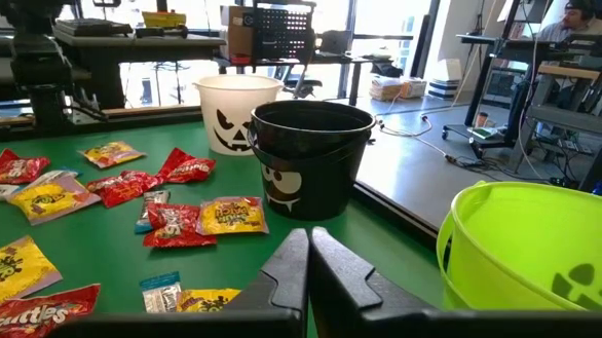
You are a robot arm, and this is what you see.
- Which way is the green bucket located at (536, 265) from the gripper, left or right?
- right
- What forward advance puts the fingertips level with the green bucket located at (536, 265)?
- about 0.128 m
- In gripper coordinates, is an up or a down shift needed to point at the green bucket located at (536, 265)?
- down
